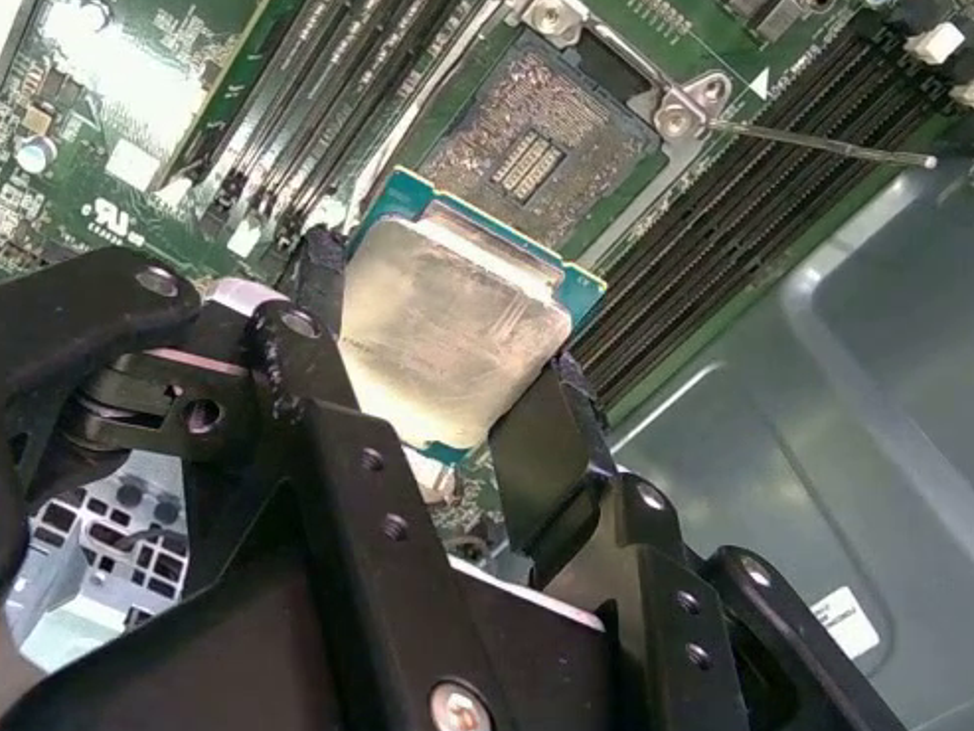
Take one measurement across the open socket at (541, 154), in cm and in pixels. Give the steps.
True span ≈ 7.6 cm
Edge pixels: (436, 61), (627, 230)
Apparent span = √((627 − 436)² + (230 − 61)²) = 255 px
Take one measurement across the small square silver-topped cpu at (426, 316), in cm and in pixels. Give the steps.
True span ≈ 4.2 cm
Edge pixels: (344, 269), (533, 378)
Apparent span = √((533 − 344)² + (378 − 269)²) = 218 px
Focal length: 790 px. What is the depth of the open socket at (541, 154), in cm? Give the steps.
Depth = focal length × true span ÷ apparent span = 790 × 7.6 ÷ 255 = 23.5 cm
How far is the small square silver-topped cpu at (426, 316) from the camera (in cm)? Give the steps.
Depth = focal length × true span ÷ apparent span = 790 × 4.2 ÷ 218 = 15.2 cm
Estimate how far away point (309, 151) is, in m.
0.227
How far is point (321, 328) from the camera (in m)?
0.115
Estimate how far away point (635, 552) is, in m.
0.099
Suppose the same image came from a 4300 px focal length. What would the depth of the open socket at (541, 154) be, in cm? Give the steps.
Depth = focal length × true span ÷ apparent span = 4300 × 7.6 ÷ 255 = 128.2 cm
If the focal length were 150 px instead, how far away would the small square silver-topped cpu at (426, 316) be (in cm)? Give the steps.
Depth = focal length × true span ÷ apparent span = 150 × 4.2 ÷ 218 = 2.9 cm
